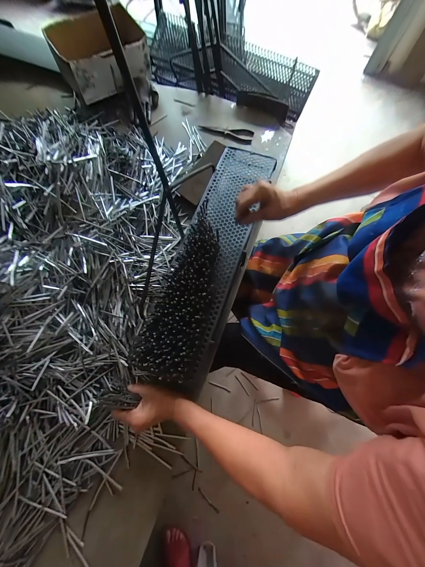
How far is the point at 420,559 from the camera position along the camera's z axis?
0.14 metres

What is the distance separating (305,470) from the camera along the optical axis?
0.27m

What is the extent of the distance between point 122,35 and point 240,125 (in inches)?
22.38

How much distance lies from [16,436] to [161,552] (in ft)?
2.27

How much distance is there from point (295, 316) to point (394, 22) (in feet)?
8.38

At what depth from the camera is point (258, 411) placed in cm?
88.3

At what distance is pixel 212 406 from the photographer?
2.884 feet

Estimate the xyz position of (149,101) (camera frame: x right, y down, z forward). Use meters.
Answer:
(-0.223, -0.649, 0.740)

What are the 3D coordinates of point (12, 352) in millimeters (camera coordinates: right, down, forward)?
(-420, 145, 436)

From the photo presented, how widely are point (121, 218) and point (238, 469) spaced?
1.912 ft

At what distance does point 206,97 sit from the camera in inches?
30.59

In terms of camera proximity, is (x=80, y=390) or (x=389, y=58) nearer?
(x=80, y=390)

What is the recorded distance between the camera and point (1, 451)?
0.42 meters

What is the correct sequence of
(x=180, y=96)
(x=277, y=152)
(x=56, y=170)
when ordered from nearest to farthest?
(x=56, y=170), (x=277, y=152), (x=180, y=96)

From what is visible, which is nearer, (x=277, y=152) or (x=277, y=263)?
(x=277, y=263)

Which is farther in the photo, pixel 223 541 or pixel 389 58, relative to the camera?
pixel 389 58

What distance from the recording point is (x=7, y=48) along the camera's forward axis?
2.316 ft

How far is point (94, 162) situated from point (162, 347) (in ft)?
1.77

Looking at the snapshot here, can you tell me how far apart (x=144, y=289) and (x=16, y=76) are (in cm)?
98.1

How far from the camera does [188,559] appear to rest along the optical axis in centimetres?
69.3

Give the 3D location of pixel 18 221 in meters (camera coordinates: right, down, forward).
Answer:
(-0.495, -0.158, 0.531)

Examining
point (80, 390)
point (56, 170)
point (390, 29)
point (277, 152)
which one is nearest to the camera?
point (80, 390)

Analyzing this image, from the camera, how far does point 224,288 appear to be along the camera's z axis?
1.470 feet
